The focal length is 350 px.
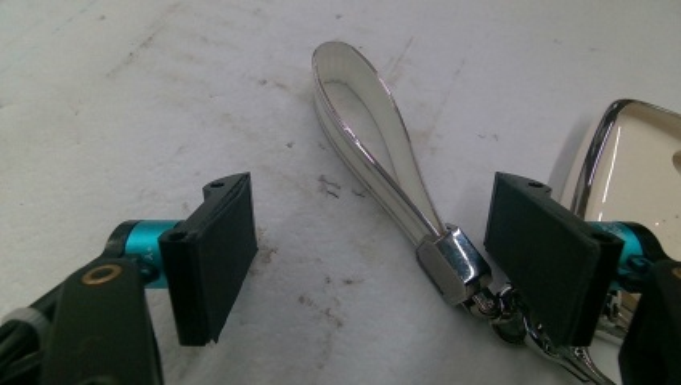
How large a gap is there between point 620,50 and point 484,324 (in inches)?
5.11

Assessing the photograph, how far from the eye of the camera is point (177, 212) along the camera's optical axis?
0.349 feet

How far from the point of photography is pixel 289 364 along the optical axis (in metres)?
0.088

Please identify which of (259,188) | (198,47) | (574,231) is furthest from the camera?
(198,47)

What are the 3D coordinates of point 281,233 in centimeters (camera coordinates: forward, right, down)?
(10.4, -1.7, 1.3)

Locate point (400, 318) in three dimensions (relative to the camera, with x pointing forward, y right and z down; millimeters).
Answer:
(93, 17, 34)

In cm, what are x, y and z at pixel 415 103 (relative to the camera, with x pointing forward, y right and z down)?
(12.7, 2.8, -3.2)

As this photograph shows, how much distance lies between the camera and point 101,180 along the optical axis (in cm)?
11.1

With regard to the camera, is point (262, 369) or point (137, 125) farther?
point (137, 125)

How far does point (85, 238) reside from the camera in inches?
4.04

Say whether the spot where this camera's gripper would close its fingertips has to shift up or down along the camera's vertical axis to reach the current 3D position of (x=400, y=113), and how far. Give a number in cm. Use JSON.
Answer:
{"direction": "up", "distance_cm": 3.5}

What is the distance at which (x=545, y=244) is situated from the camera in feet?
0.232

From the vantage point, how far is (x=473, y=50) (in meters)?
0.140

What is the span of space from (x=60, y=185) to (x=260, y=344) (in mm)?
83

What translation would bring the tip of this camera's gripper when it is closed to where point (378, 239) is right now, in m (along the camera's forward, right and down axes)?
(-0.009, 0.001, 0.008)

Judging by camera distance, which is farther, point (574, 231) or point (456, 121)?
point (456, 121)

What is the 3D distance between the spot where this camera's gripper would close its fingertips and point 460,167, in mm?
33

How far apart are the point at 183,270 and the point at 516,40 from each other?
150mm

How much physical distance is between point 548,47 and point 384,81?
7.1 centimetres

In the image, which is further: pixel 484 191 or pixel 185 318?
pixel 484 191

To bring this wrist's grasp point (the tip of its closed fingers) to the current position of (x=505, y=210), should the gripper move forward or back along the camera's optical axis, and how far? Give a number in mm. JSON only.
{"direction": "back", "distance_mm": 28}

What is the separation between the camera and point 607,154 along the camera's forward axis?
10.8 centimetres

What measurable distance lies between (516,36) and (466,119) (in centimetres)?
5.3

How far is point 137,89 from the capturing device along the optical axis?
0.129 metres

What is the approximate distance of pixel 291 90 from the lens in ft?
0.424

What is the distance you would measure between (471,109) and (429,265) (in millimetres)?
63

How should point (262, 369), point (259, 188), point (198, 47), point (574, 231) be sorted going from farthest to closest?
point (198, 47) > point (259, 188) > point (262, 369) > point (574, 231)
